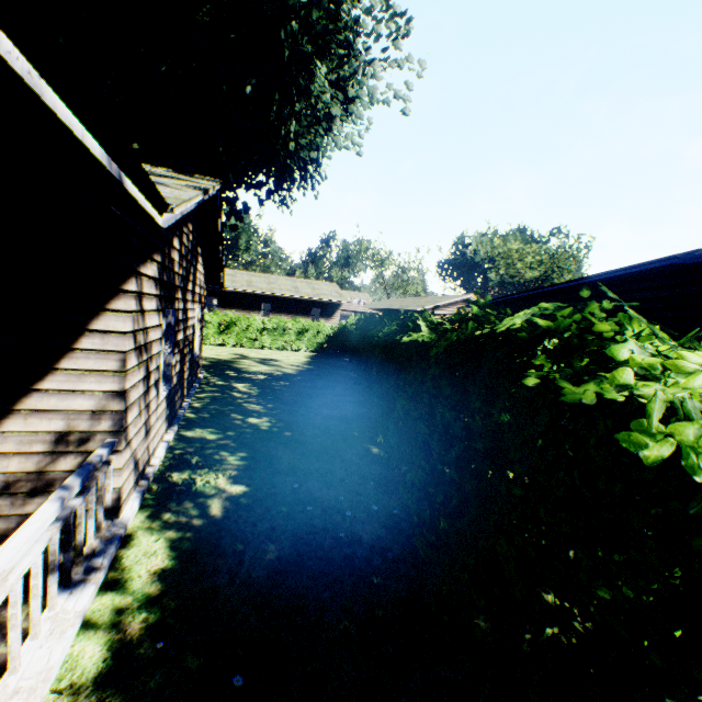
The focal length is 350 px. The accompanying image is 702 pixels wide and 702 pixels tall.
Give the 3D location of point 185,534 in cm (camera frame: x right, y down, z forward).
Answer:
(-204, 227, 434)

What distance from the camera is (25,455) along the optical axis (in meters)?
3.84

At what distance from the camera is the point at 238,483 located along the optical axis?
573cm

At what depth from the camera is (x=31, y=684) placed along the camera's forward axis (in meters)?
2.36

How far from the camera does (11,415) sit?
3760mm

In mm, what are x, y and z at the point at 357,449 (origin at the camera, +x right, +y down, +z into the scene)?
(133, 2171, 7762)

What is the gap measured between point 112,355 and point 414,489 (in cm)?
375

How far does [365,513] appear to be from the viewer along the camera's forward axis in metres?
5.21

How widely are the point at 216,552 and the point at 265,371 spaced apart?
12619mm

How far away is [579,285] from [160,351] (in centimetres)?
1114

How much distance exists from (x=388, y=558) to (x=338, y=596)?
80 centimetres

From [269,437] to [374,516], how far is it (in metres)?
3.58

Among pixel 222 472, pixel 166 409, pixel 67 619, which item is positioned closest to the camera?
pixel 67 619

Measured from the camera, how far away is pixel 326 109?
49.3 feet

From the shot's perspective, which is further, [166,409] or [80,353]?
[166,409]

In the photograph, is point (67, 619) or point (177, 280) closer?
point (67, 619)

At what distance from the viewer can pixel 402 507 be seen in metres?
5.50

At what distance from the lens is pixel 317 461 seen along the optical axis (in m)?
6.91

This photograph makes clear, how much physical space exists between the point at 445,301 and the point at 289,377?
1026 inches

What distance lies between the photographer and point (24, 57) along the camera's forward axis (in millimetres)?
1066

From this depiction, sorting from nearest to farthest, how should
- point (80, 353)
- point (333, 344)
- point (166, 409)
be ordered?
point (80, 353) → point (166, 409) → point (333, 344)

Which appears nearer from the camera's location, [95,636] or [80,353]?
[95,636]

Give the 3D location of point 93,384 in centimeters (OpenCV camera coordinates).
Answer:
(-290, 38, 396)
